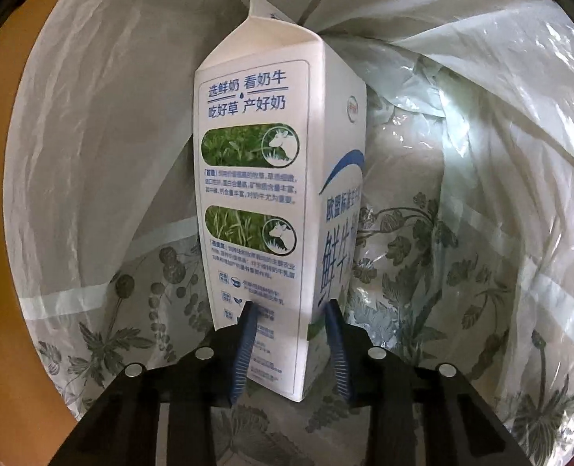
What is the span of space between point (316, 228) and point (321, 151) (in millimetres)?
27

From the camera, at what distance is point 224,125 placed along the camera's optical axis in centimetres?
9.0

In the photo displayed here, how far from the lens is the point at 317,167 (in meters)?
0.08

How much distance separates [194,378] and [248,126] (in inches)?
3.49

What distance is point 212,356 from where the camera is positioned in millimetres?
73

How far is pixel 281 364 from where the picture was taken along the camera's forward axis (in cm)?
11.4

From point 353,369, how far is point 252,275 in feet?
0.19

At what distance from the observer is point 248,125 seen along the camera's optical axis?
85mm

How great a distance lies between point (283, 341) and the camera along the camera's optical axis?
109 millimetres

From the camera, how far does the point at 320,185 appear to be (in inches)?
3.15

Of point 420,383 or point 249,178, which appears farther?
point 249,178

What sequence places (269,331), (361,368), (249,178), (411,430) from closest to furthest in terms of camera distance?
(411,430) → (361,368) → (249,178) → (269,331)

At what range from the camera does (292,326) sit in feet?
0.34

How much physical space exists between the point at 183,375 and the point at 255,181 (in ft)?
0.24

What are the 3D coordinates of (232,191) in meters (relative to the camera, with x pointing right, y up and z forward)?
(-0.022, 0.017, 0.096)

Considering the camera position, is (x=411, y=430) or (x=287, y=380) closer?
(x=411, y=430)

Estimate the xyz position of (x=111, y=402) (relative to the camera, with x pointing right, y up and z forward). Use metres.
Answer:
(-0.055, -0.051, 0.046)

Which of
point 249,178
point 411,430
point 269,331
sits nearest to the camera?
point 411,430

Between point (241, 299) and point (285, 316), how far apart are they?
24 mm

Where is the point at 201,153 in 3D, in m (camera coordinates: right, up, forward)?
(-0.038, 0.036, 0.100)

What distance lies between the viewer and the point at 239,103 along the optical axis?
3.28 inches

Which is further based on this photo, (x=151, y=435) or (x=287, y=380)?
(x=287, y=380)

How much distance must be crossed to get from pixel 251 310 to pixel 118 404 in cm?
7.0
